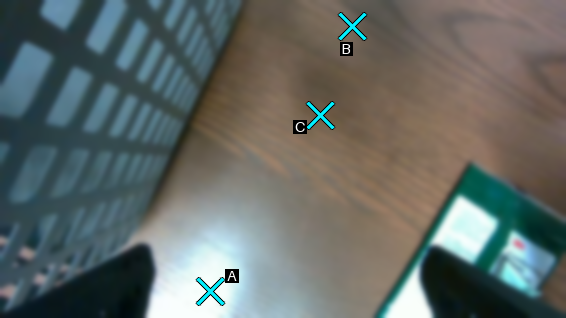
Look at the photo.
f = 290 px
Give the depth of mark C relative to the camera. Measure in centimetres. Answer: 33.9
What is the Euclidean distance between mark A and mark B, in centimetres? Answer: 35.6
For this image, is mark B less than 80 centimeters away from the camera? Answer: yes
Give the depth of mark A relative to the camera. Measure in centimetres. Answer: 32.8
